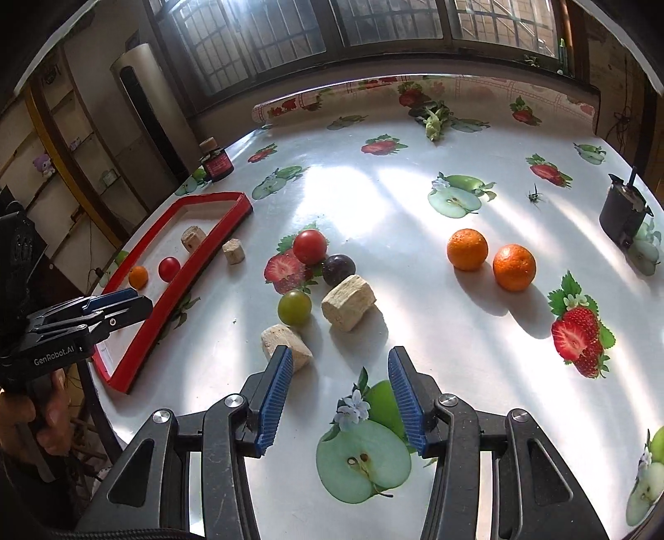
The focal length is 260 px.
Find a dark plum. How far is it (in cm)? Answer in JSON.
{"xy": [339, 269], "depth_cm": 20.2}
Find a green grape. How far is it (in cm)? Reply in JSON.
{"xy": [295, 308], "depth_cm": 18.9}
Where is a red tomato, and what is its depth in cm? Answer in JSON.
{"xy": [309, 246], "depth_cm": 22.0}
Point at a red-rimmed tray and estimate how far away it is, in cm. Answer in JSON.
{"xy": [195, 266], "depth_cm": 26.2}
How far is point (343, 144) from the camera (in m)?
0.400
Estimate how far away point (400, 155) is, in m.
0.330
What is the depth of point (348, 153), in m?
0.370
